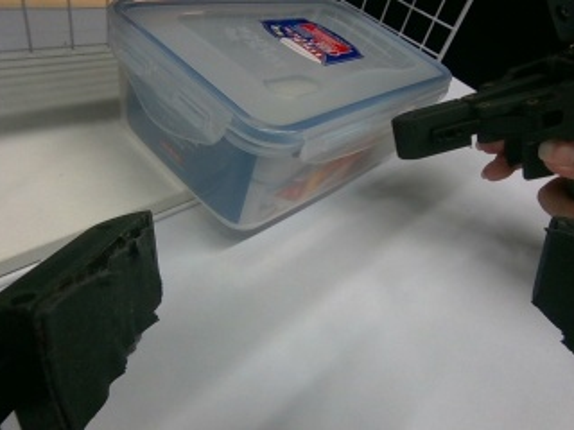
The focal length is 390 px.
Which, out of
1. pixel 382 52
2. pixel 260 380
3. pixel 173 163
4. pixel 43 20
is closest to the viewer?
pixel 260 380

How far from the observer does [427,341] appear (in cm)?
20.2

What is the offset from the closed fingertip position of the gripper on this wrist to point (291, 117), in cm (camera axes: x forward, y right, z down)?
(5.6, -1.4, -5.0)

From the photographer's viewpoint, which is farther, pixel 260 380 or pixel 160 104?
pixel 160 104

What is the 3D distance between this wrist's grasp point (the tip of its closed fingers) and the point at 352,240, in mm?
132

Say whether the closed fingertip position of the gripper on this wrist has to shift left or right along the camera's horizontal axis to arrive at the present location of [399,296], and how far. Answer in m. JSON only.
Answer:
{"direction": "right", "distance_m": 0.048}

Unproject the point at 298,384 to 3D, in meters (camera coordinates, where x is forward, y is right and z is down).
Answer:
(0.169, 0.005, 0.074)

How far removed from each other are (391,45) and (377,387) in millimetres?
214

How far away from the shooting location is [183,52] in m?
0.182

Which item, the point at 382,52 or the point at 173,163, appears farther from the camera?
the point at 382,52

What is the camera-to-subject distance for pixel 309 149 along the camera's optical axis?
0.569 ft

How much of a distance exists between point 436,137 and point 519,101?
4.2 centimetres

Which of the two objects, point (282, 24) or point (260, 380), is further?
point (282, 24)

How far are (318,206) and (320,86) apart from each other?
0.281 feet

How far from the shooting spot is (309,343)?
18.4 cm

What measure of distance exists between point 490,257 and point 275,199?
0.550ft

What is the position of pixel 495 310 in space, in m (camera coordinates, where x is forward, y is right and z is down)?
(0.230, 0.128, 0.059)

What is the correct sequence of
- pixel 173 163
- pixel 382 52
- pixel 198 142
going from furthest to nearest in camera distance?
pixel 382 52, pixel 173 163, pixel 198 142

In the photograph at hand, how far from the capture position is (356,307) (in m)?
0.206

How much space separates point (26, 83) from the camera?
242 mm

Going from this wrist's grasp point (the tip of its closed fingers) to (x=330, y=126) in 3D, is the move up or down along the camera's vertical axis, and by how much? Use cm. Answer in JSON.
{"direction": "up", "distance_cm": 4.8}

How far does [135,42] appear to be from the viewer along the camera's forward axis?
19.2 cm

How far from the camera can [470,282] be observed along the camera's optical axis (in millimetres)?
242

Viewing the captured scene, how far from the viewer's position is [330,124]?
0.176 m

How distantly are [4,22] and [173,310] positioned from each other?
0.262 metres

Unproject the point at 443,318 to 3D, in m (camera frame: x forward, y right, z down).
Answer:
(0.216, 0.089, 0.059)

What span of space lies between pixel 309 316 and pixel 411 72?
0.159 metres
